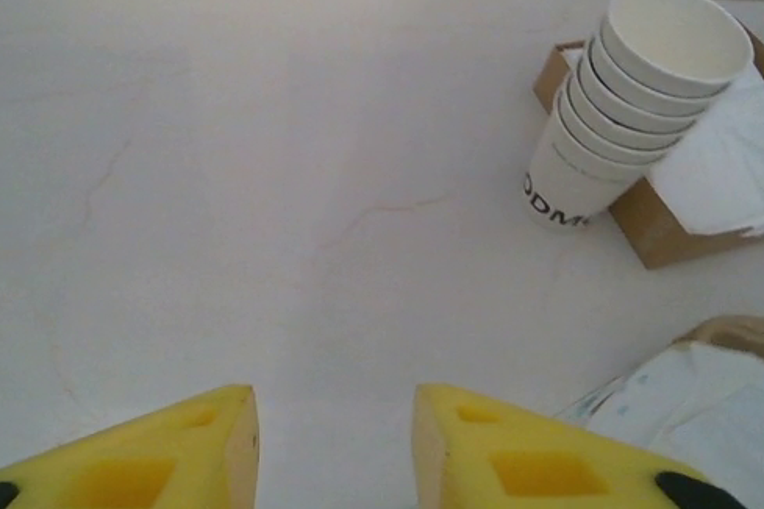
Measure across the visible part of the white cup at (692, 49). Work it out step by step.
Physical size ~ 8.3 cm
Opposite edges: (609, 8), (740, 73)
Size in the image = sqrt((740 - 609)**2 + (73 - 8)**2) = 146 px
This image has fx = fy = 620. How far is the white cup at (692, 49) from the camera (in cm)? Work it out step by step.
Distance = focal length * physical size / size in the image = 620 * 8.3 / 146 = 35.2 cm
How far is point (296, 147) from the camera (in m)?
0.53
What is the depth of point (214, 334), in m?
0.43
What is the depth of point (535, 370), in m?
0.44
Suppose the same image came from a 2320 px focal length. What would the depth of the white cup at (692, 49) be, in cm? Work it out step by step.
Distance = focal length * physical size / size in the image = 2320 * 8.3 / 146 = 131.9 cm
